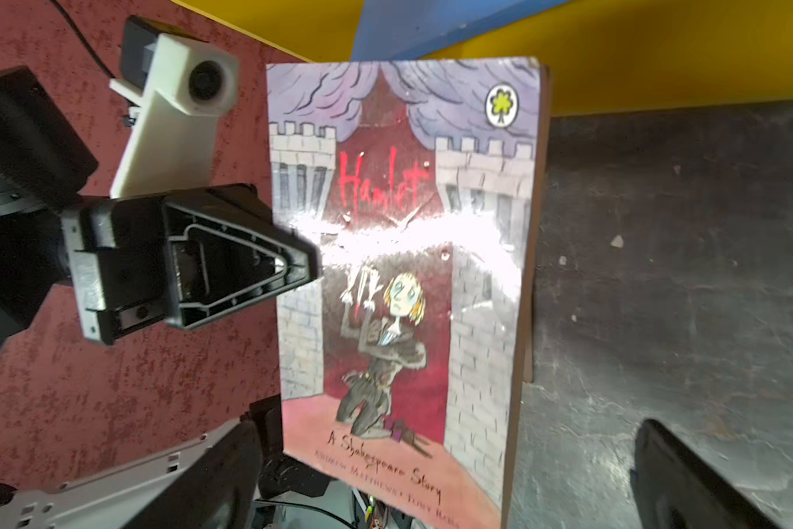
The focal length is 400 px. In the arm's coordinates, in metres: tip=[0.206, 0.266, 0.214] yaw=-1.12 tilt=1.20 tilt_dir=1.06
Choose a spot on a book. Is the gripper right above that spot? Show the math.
Book: pixel (407, 148)
Going straight down, the gripper lands at: (764, 420)
Gap right in the picture ≈ -0.027 m
Gap up in the picture ≈ 0.095 m
Picture right, in the arm's axes = (cos(yaw), sin(yaw)) = (cos(-1.12), sin(-1.12)) = (0.436, -0.900)
Picture up, in the arm's axes = (-sin(yaw), cos(yaw)) = (0.900, 0.436)
Move = gap right × picture right + gap up × picture up = -0.027 × (0.436, -0.900) + 0.095 × (0.900, 0.436) = (0.074, 0.066) m
New position = tip + move = (0.206, 0.266) + (0.074, 0.066) = (0.280, 0.332) m
Distance to move = √(0.074² + 0.066²) = 0.099 m
Lined up (within 0.02 m)? 0.099 ≥ 0.02, so no
